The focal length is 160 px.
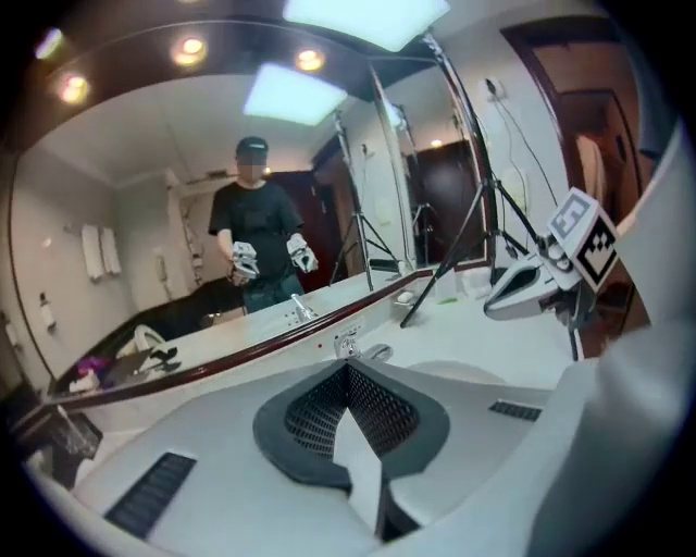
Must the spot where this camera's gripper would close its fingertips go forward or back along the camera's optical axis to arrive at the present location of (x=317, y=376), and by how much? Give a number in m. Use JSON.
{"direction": "back", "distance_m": 0.024}

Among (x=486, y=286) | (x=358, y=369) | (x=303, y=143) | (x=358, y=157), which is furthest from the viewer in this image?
(x=303, y=143)

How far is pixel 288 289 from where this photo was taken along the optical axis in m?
1.020

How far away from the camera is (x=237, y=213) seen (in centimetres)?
78.6

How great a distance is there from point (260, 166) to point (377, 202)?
0.751 metres

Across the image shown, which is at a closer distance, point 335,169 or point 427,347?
point 427,347

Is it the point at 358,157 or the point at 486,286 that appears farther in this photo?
the point at 358,157

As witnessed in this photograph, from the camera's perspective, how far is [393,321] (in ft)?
1.832

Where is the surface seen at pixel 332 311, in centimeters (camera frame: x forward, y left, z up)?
(42.6, 3.4, -9.3)

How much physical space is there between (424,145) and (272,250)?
1.048 m

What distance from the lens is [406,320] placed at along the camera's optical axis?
0.502 metres

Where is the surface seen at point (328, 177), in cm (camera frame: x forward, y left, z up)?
(158.9, 16.9, 105.2)

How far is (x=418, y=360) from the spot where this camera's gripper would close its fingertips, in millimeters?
350

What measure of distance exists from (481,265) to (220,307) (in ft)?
7.845

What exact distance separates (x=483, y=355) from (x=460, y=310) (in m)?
0.235

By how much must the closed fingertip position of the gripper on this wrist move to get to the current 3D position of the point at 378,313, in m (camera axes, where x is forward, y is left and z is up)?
(0.418, -0.105, -0.070)

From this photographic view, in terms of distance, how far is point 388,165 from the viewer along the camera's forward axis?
863mm

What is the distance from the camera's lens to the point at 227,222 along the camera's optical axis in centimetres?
76.1

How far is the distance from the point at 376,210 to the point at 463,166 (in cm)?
56.5

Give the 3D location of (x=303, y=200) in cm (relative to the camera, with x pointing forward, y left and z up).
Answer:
(166.8, 44.6, 82.8)

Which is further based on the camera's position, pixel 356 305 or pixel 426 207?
pixel 426 207

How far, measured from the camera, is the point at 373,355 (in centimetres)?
41.4

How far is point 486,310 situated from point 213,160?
85.59 inches

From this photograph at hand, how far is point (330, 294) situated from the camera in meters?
0.950

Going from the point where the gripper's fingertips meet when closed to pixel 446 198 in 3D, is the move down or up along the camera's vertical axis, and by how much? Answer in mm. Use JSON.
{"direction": "up", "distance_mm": 465}

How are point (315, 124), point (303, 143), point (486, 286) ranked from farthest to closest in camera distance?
point (303, 143) > point (315, 124) > point (486, 286)

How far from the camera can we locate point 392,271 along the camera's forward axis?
1.062 metres
